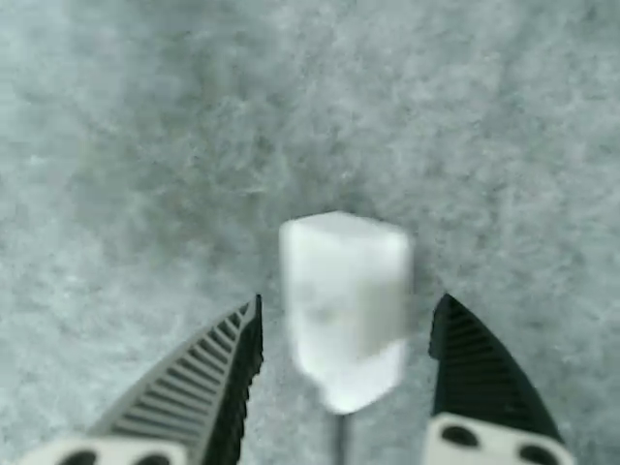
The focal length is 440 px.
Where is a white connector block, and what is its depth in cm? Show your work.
Location: (347, 263)
Endpoints: (286, 312), (409, 312)
Span in the image = 409 - 286 = 123 px
True span ≈ 3.6 cm
Distance from the camera = focal length × true span / span in the image = 440 × 3.6 / 123 = 12.9 cm
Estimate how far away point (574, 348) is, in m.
0.131
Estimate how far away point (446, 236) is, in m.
0.118
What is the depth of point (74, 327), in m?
0.138
